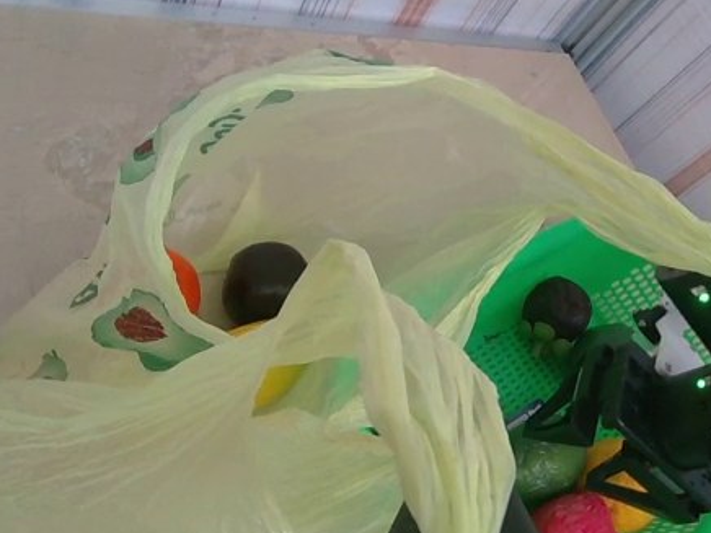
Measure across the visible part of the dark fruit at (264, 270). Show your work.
True size: about 6.1 cm
Edges: (234, 321), (281, 243)
Size in the image = sqrt((281 - 234)^2 + (321 - 243)^2) = 91 px
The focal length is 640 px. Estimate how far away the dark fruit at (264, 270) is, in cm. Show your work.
Depth = focal length * true size / size in the image = 640 * 6.1 / 91 = 42.9 cm
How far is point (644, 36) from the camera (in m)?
0.861
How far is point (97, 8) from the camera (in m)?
0.529
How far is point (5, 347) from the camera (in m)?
0.351
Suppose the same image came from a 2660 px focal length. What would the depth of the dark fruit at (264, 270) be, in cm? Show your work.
Depth = focal length * true size / size in the image = 2660 * 6.1 / 91 = 178.3 cm
